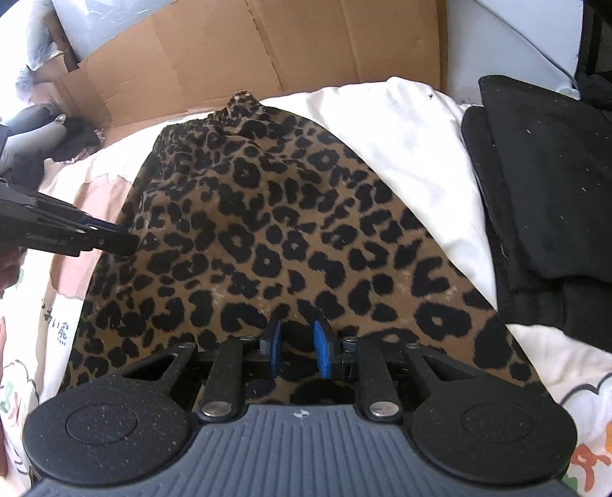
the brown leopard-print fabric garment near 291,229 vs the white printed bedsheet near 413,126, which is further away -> The white printed bedsheet.
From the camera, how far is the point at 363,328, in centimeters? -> 16.3 cm.
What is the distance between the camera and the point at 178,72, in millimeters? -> 400 mm.
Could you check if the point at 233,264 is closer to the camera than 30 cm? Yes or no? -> Yes.
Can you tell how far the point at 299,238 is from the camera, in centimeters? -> 20.7 cm.
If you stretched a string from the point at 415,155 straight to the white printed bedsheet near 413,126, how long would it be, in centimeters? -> 4.4 cm.
